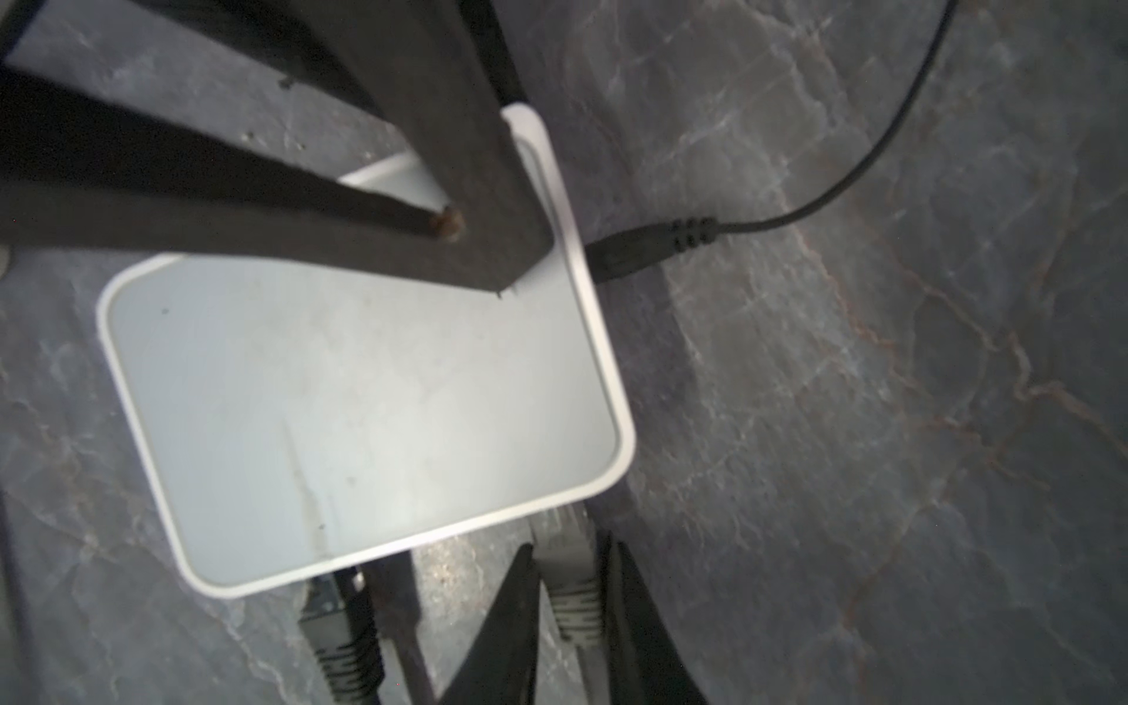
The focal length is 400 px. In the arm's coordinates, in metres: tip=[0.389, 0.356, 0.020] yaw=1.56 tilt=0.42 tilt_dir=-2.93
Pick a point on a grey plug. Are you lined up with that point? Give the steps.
Grey plug: at (571, 586)
Spot straight below the gripper: (565, 564)
Gap right in the image ≈ 0.003 m
Gap up in the image ≈ 0.001 m
Image right, in the arm's axes = (cos(yaw), sin(yaw)) = (cos(1.56), sin(1.56)) = (0.011, 1.000)
Image up, in the arm's axes = (-sin(yaw), cos(yaw)) = (-1.000, 0.011)
Move = gap right × image right + gap up × image up = 0.003 × (0.011, 1.000) + 0.001 × (-1.000, 0.011) = (-0.001, 0.003) m
Target = tip + move = (0.389, 0.356) + (-0.001, 0.003) = (0.388, 0.359) m
Distance to move = √((-0.001)² + 0.003²) = 0.003 m
Lined up (within 0.02 m)? 0.003 < 0.02, so yes
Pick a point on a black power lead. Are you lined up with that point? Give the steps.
Black power lead: at (641, 245)
Spot straight below the gripper: (565, 564)
Gap right in the image ≈ 0.017 m
Gap up in the image ≈ 0.070 m
Image right, in the arm's axes = (cos(yaw), sin(yaw)) = (cos(1.56), sin(1.56)) = (0.011, 1.000)
Image up, in the arm's axes = (-sin(yaw), cos(yaw)) = (-1.000, 0.011)
Move = gap right × image right + gap up × image up = 0.017 × (0.011, 1.000) + 0.070 × (-1.000, 0.011) = (-0.070, 0.018) m
Target = tip + move = (0.389, 0.356) + (-0.070, 0.018) = (0.319, 0.374) m
Distance to move = √((-0.070)² + 0.018²) = 0.072 m
Lined up (within 0.02 m)? 0.072 ≥ 0.02, so no
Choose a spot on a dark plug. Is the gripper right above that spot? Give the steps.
Dark plug: at (333, 615)
Spot straight below the gripper: (565, 564)
Gap right in the image ≈ -0.053 m
Gap up in the image ≈ -0.009 m
Image right, in the arm's axes = (cos(yaw), sin(yaw)) = (cos(1.56), sin(1.56)) = (0.011, 1.000)
Image up, in the arm's axes = (-sin(yaw), cos(yaw)) = (-1.000, 0.011)
Move = gap right × image right + gap up × image up = -0.053 × (0.011, 1.000) + (-0.009) × (-1.000, 0.011) = (0.008, -0.053) m
Target = tip + move = (0.389, 0.356) + (0.008, -0.053) = (0.397, 0.303) m
Distance to move = √(0.008² + (-0.053)²) = 0.054 m
Lined up (within 0.02 m)? 0.054 ≥ 0.02, so no
